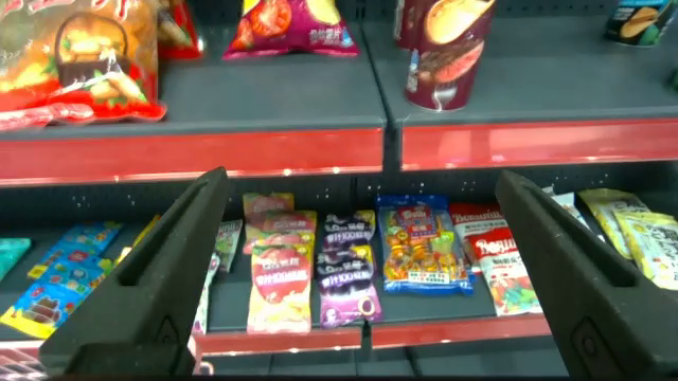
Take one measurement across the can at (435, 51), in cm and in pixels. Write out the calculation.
Physical span: about 5.6 cm
Edge pixels: (413, 48), (478, 57)
Apparent span = sqrt((478 - 413)^2 + (57 - 48)^2) = 66 px
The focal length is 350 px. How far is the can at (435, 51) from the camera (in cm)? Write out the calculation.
Distance = focal length * physical span / apparent span = 350 * 5.6 / 66 = 29.7 cm
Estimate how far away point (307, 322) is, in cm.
60.6
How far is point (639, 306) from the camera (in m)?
0.072
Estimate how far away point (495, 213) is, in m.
0.747
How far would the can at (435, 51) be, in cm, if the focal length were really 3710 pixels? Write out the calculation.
Distance = focal length * physical span / apparent span = 3710 * 5.6 / 66 = 314.8 cm
